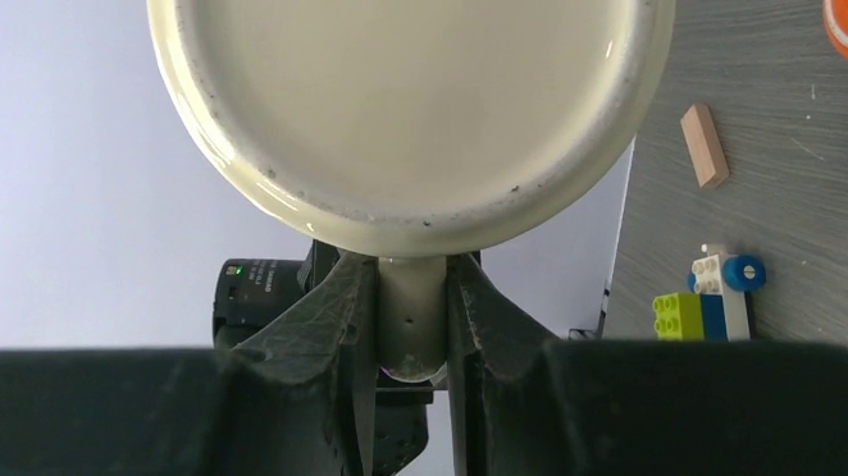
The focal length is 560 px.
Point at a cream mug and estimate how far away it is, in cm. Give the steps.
Pixel: (411, 23)
Endpoints: (187, 127), (637, 127)
Size in the image = 637 - 187 = 450 px
Physical size ≈ 8.4 cm
Distance from the camera = focal length * physical size / size in the image = 560 * 8.4 / 450 = 10.5 cm
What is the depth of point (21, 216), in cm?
64.6
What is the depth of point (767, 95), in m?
0.426
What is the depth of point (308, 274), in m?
0.294
